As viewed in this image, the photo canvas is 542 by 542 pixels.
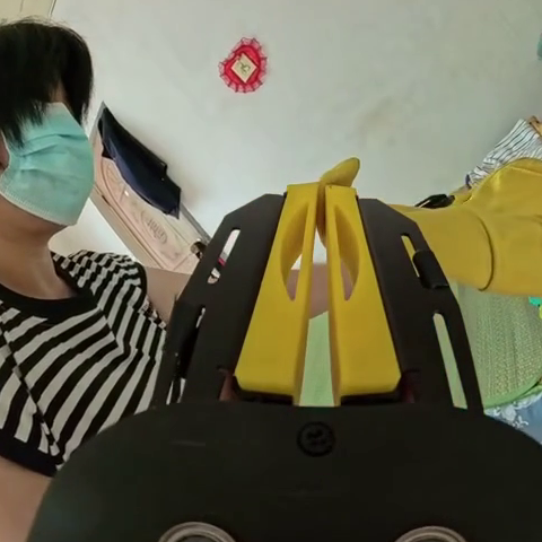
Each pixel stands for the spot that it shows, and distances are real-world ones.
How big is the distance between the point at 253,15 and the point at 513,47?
1468mm

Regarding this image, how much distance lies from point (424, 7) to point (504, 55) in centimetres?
48.9

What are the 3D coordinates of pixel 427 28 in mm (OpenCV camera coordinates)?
(757, -1168, 1108)

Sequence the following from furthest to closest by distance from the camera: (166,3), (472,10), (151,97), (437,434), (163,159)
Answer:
(163,159)
(151,97)
(166,3)
(472,10)
(437,434)

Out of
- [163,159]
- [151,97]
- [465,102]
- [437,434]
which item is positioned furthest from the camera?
[163,159]

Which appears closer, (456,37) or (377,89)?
(456,37)

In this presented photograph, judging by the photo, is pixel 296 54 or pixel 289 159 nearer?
pixel 296 54

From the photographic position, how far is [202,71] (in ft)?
5.949

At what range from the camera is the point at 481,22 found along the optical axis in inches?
37.88

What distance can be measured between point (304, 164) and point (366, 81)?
69.2 cm

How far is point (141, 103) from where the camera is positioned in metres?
2.218

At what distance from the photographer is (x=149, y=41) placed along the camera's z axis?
1.793m

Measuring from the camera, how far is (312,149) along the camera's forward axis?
6.175ft

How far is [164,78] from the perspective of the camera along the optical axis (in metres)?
1.970

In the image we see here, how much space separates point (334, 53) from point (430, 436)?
1.830 m

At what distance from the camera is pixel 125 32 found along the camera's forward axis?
180.9 cm

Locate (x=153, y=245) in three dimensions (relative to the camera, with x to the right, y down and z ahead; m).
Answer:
(-1.433, -0.262, 3.735)

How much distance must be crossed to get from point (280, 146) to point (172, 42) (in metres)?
1.073

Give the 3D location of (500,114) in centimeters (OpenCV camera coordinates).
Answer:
(122.1, -78.0, 123.5)

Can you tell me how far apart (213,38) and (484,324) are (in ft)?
6.979

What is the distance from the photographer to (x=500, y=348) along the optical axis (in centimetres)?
88.9

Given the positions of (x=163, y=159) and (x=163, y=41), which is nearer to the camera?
(x=163, y=41)

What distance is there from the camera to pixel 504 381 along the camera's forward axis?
809mm
